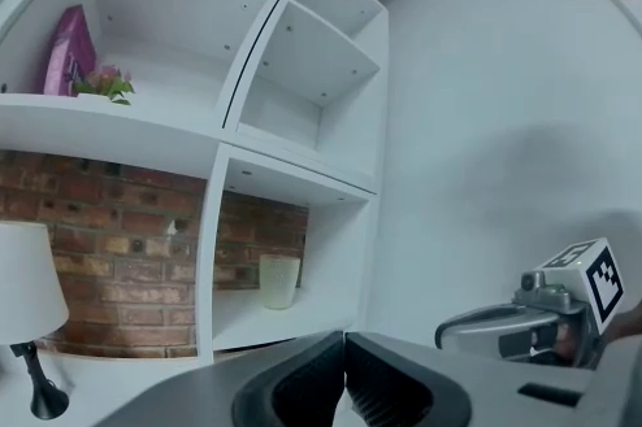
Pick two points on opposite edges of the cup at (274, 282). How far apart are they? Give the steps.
True size ≈ 6.9 cm
Edge pixels: (259, 282), (296, 282)
Size in pixels = 296 − 259 = 37 px
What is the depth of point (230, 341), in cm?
22.1
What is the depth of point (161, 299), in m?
0.379
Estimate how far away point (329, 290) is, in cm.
44.4
